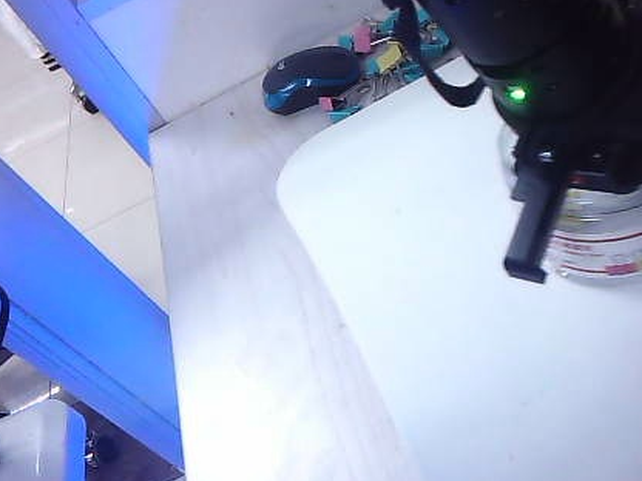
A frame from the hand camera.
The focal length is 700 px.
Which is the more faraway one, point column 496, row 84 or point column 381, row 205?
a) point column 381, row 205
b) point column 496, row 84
a

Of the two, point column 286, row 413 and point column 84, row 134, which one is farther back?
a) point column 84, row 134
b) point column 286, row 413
a

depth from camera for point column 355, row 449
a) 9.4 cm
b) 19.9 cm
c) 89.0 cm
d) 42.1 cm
d

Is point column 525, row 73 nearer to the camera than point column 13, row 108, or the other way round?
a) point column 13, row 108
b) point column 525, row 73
b

